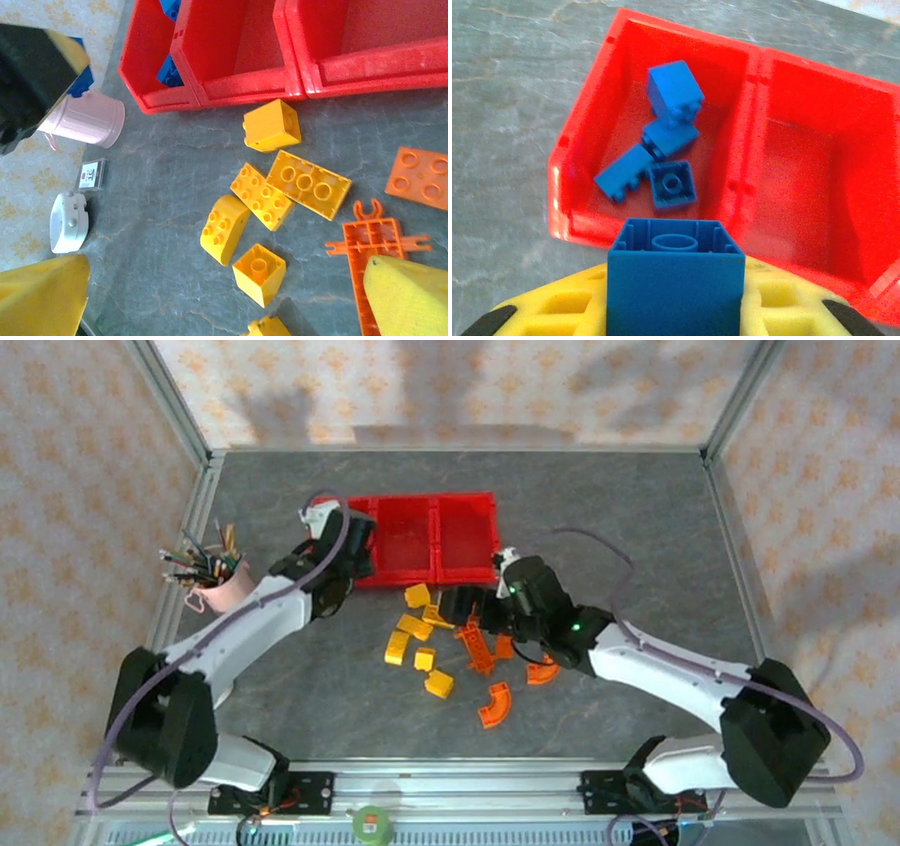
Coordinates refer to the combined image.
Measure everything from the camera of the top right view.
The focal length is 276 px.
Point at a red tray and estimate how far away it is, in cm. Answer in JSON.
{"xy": [760, 70], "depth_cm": 21.3}
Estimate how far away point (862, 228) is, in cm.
21.6
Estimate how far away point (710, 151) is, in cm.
26.9
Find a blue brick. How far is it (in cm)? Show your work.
Position in the image: (676, 287)
Endpoints: (607, 277), (744, 277)
Size in pixels = 744 - 607 = 137 px
True size ~ 3.1 cm
Distance = focal length * true size / size in pixels = 276 * 3.1 / 137 = 6.2 cm
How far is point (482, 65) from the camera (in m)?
0.280
